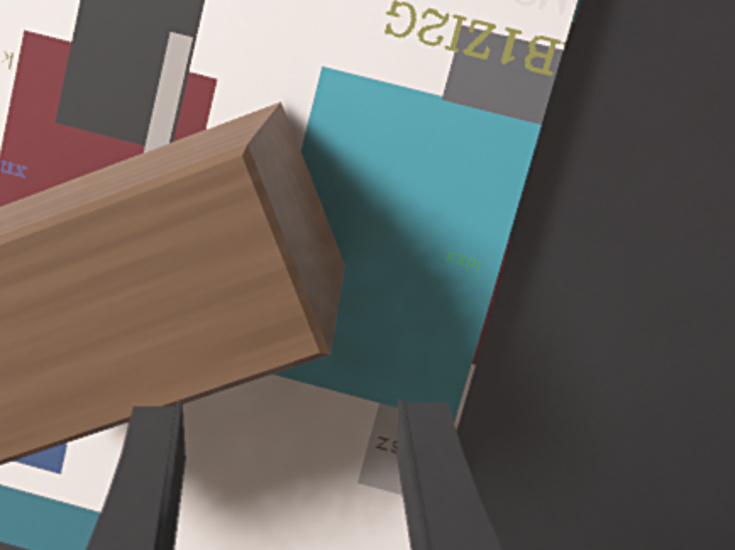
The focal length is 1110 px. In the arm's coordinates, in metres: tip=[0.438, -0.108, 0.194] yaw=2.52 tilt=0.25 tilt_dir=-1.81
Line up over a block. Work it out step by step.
Block: at (117, 295)
Going straight down, the gripper lands at: (335, 224)
Offset right in the image ≈ -0.034 m
Offset up in the image ≈ 0.001 m
Image right, in the arm's axes = (cos(yaw), sin(yaw)) = (cos(2.52), sin(2.52)) = (-0.813, 0.582)
Image up, in the arm's axes = (-sin(yaw), cos(yaw)) = (-0.582, -0.813)
Move = offset right × image right + offset up × image up = -0.034 × (-0.813, 0.582) + 0.001 × (-0.582, -0.813) = (0.027, -0.021) m
Goal = tip + move = (0.438, -0.108) + (0.027, -0.021) = (0.465, -0.129) m
Length of the move = √(0.027² + (-0.021)²) = 0.034 m
Lined up already (within 0.02 m)? 0.034 ≥ 0.02, so no
